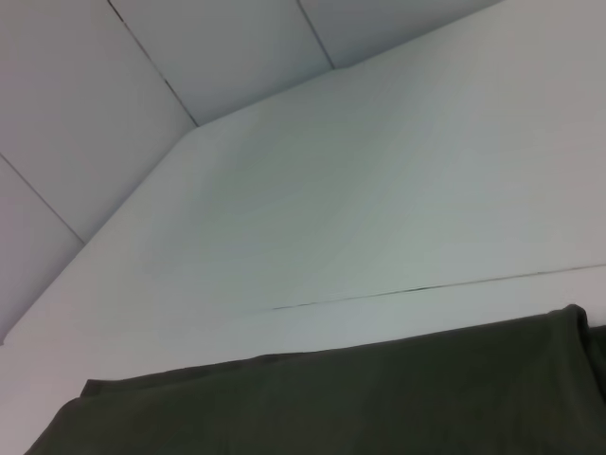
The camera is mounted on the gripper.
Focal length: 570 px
The camera sees the point at <28, 88> at a depth of 986mm.
The camera sees the point at <67, 171> at a depth of 1027mm.
The camera sees the point at <279, 306> at a depth of 530mm.
The camera sees the point at <372, 184> at a depth of 618mm.
The camera sees the point at <188, 434> at a depth of 455mm.
The camera sees the point at <438, 107> at a depth of 678mm.
